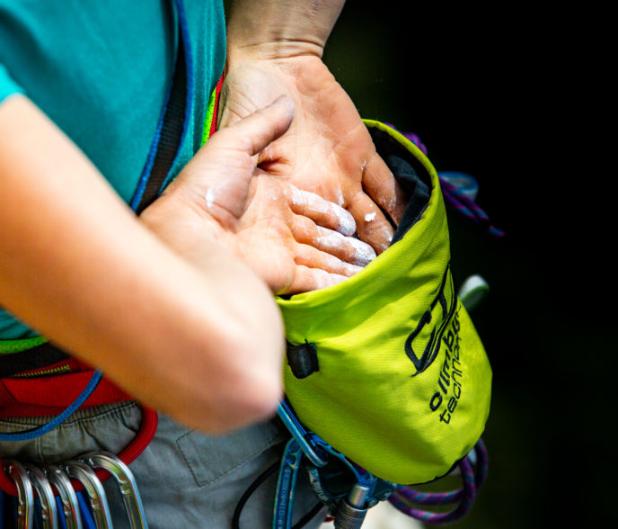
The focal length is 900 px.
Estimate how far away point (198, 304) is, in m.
0.32
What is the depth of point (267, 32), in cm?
52.2
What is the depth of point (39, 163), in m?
0.32
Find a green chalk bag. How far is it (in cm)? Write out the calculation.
Position in the image: (393, 345)
Endpoints: (385, 479), (401, 137)
Size in pixels = sqrt((401 - 385)^2 + (479 - 137)^2) = 342 px
Physical size: about 18.0 cm
Depth = focal length * physical size / size in pixels = 900 * 18.0 / 342 = 47.4 cm
